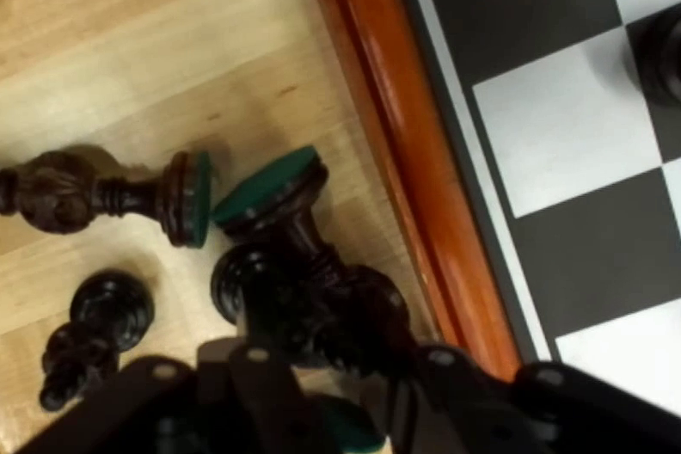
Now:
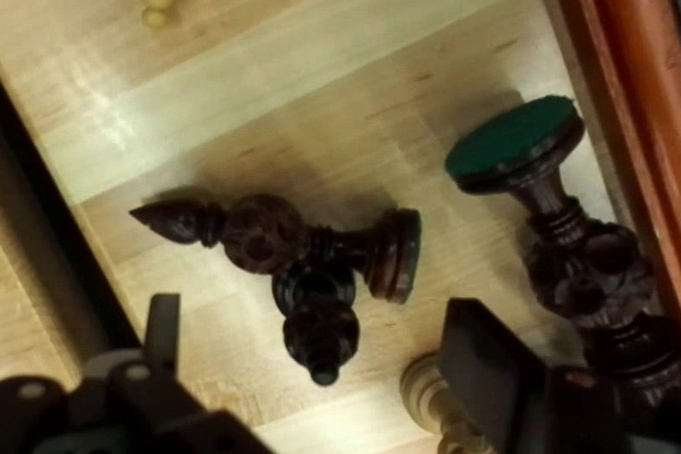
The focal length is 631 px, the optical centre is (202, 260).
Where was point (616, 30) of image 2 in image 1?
[375, 81]
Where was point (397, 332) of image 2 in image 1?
hidden
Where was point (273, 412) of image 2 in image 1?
hidden
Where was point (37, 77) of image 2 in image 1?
out of view
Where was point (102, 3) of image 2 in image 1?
out of view
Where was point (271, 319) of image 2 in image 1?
hidden
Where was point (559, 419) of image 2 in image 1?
on the gripper
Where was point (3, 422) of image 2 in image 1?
on the gripper
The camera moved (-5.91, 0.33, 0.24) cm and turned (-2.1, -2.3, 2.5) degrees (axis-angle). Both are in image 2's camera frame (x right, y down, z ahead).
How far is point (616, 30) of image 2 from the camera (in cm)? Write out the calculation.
Match in image 1: (375, 81)
Lens distortion: small
Corrected for the turn = (375, 81) rotated by (2.1, 2.3, -2.5) degrees = (396, 45)
Disparity in x = 396 − 616 = -220 px
Pixels from centre = 396 − 202 = 194 px
Depth = (focal length × move right − pixels from centre × move ahead) ÷ disparity = (631 × (-5.91) − 194 × 0.24) ÷ (-220) = (-3729.21 − 46.56) ÷ (-220) = -3775.77 ÷ (-220) = 17.2 cm
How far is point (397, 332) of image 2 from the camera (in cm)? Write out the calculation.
Match in image 1: hidden, so can't triangulate
Depth ≈ 22.2 cm
